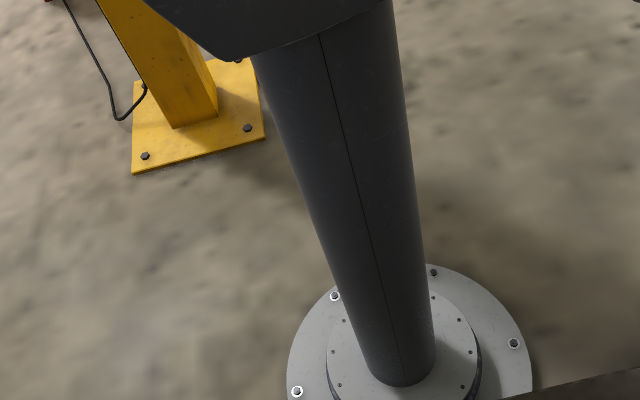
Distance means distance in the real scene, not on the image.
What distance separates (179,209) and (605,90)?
50.70 inches

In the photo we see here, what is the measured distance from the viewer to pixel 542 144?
1.680 meters

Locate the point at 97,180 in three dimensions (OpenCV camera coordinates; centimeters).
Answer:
(-71.4, -6.3, 194.9)

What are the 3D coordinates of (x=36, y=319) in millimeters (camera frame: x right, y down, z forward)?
(-784, 331, 1680)

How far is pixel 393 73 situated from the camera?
0.606 meters

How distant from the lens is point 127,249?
1.759m

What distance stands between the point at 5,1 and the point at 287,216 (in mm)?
1916

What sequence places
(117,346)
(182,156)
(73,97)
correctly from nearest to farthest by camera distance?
(117,346)
(182,156)
(73,97)

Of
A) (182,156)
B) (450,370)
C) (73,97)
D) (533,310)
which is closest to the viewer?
(450,370)

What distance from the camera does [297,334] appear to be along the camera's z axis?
4.741 feet

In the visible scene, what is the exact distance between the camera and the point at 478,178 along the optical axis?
165.7 cm

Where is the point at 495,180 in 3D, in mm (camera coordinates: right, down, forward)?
(475, -53, 1642)

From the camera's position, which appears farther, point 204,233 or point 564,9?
point 564,9

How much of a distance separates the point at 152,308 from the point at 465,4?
142.9 cm

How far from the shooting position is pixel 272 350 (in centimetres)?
148.4

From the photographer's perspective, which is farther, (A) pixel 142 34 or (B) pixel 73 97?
(B) pixel 73 97

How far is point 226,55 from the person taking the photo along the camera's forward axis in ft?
1.524

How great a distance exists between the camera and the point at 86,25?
2.485 meters

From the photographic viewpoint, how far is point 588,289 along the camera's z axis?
1.414 metres

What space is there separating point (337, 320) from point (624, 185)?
0.828 meters

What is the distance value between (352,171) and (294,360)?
2.790ft

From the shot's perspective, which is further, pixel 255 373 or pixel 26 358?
pixel 26 358

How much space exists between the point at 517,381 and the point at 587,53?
107.6 cm
